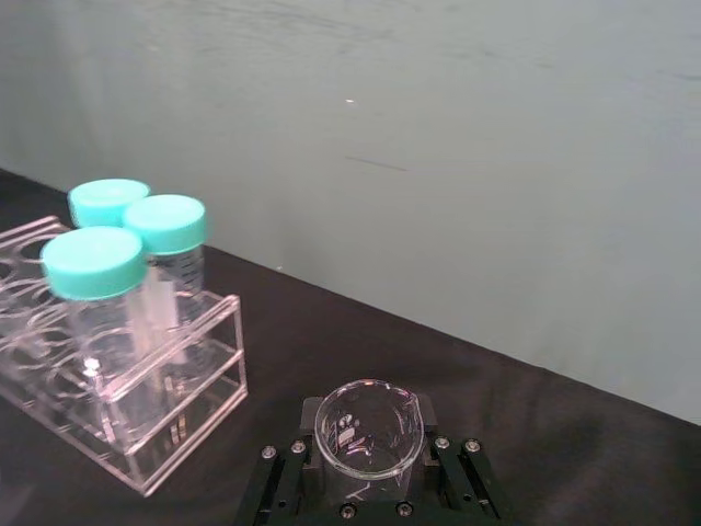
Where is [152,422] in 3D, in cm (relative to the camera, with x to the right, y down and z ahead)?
(-9.2, 7.5, 20.2)

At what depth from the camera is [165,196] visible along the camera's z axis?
20.0 cm

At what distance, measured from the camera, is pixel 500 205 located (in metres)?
0.630

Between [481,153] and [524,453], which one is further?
[481,153]

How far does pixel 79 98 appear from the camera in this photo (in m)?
0.928

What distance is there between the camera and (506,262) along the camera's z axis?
2.209 feet

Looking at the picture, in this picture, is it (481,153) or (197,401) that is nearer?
(197,401)

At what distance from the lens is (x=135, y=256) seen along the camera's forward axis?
16.3cm

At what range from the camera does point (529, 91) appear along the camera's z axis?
1.760 feet

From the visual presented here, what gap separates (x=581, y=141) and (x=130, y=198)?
0.533m

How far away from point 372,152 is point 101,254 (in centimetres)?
56.3

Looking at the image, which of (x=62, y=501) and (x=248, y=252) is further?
(x=248, y=252)

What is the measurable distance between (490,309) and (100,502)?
0.643 m

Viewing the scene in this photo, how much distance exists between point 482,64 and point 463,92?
4.1 centimetres

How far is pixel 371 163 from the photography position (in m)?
0.690

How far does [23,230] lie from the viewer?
26.6cm

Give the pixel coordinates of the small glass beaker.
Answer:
[366,429]

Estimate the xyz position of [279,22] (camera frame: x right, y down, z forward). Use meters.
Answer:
(-0.104, -0.364, 0.644)
